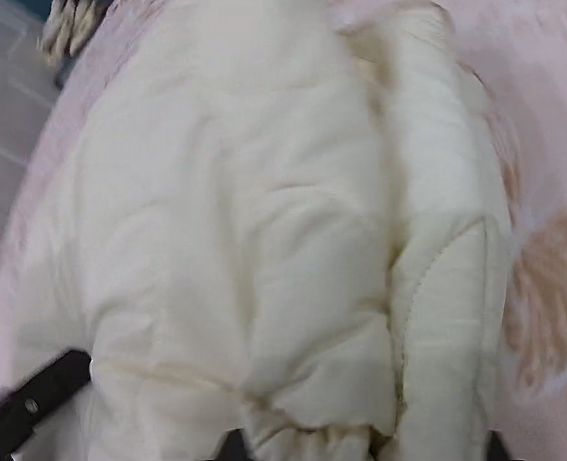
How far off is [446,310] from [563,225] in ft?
0.296

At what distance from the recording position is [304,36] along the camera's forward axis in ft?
0.386

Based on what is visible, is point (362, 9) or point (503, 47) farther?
point (362, 9)

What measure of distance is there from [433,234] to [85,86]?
0.987 m

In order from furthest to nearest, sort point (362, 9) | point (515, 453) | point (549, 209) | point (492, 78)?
1. point (362, 9)
2. point (492, 78)
3. point (549, 209)
4. point (515, 453)

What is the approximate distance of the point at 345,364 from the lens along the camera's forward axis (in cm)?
8.8

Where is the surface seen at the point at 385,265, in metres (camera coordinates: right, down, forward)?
(0.025, 0.009, 0.098)

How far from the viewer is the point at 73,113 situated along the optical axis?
794 mm

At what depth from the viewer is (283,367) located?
90 mm

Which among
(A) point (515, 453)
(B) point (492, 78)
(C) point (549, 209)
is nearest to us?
(A) point (515, 453)

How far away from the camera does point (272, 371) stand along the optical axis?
9.1cm

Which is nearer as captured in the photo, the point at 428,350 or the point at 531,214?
the point at 428,350

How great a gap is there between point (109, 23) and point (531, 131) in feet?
4.693

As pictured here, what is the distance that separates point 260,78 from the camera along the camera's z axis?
0.385ft

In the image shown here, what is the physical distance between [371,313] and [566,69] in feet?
0.595

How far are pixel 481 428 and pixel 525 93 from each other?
172 mm

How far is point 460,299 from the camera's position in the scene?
90 millimetres

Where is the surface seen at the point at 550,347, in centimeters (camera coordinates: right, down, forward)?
(9.8, 4.1, 12.0)

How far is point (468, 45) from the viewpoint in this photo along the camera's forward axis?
0.687ft

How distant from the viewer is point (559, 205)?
0.140 meters

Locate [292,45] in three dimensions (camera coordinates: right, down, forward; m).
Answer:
(0.001, -0.058, 0.116)

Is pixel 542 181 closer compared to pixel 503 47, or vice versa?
pixel 542 181

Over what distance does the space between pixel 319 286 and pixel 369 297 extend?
1.3cm
